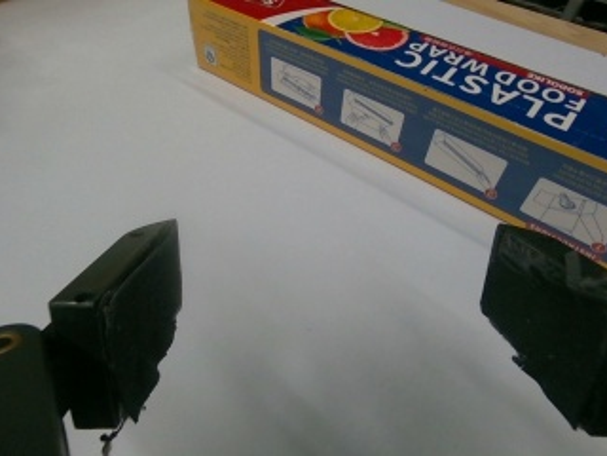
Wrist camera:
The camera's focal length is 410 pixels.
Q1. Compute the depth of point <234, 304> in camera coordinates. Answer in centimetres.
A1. 17.5

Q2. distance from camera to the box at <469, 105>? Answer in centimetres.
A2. 18.5

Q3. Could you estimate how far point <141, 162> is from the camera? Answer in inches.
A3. 9.1

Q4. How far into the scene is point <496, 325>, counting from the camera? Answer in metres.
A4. 0.092

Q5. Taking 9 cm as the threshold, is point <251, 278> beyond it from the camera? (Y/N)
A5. Y

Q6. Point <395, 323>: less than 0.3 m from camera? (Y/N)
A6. Y

